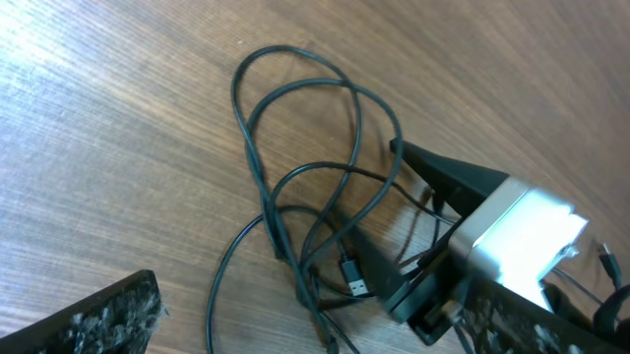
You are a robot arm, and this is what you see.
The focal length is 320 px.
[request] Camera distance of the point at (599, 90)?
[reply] 368mm
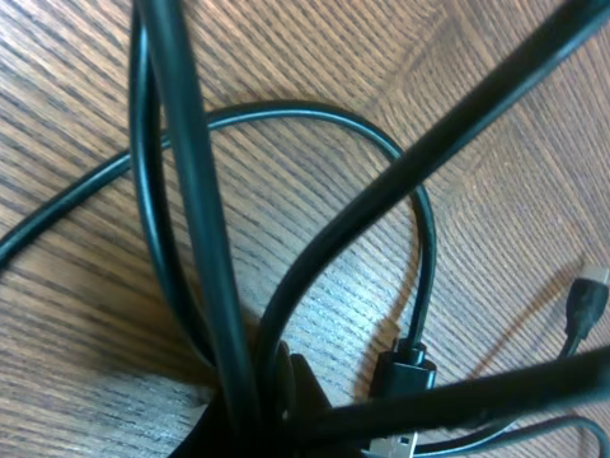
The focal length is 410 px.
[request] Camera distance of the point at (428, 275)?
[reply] 117mm
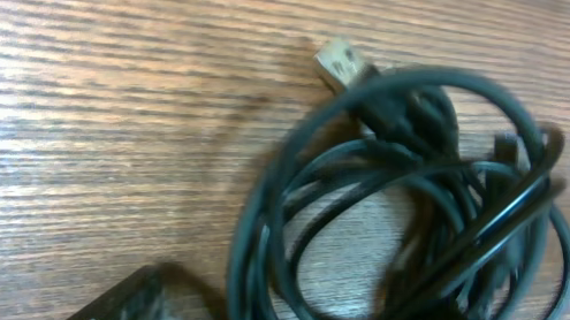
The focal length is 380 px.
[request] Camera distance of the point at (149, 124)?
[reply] 99mm
